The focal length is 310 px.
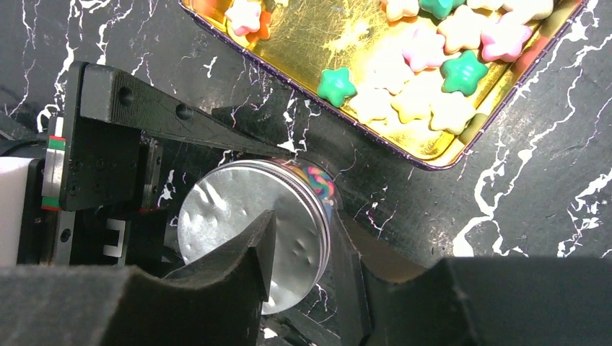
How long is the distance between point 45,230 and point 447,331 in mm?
155

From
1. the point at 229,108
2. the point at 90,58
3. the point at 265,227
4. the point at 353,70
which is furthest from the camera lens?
the point at 90,58

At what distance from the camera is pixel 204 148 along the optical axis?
24.0 centimetres

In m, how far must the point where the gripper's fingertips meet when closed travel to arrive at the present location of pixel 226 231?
0.043

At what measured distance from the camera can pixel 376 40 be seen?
0.191m

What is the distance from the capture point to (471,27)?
165mm

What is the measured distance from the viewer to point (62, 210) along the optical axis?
13.0 cm

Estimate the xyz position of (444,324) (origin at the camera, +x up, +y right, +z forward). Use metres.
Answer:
(-0.022, 0.020, 0.045)

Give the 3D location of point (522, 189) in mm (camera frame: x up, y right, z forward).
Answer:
(-8, 130, 186)

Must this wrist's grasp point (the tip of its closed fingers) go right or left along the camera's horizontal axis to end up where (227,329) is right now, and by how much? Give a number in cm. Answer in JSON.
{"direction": "left", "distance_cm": 1.8}

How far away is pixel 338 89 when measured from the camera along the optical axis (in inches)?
7.49

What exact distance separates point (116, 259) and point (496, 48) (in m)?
0.238

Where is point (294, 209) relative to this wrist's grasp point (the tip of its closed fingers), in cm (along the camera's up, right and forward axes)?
(0.3, -0.4, 0.1)

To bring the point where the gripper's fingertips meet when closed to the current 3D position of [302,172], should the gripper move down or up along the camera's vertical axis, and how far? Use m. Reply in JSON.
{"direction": "up", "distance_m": 0.021}

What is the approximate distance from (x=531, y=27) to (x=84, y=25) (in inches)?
12.38

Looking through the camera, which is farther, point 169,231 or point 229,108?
point 169,231

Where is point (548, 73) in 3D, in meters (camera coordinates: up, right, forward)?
(0.057, 0.136, 0.174)

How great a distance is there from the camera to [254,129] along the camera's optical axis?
22.6cm

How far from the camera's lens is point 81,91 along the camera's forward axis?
4.80 inches

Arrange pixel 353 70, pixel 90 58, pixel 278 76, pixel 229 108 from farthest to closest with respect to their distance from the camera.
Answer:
pixel 90 58 → pixel 229 108 → pixel 353 70 → pixel 278 76

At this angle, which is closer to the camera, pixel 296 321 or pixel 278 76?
pixel 278 76

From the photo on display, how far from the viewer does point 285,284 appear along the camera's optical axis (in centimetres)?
15.7

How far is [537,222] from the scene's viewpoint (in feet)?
0.613

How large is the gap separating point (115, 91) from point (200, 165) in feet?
0.403

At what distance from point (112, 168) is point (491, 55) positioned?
20.1 centimetres

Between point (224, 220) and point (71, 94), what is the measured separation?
0.085 meters

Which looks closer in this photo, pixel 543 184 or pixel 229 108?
pixel 543 184
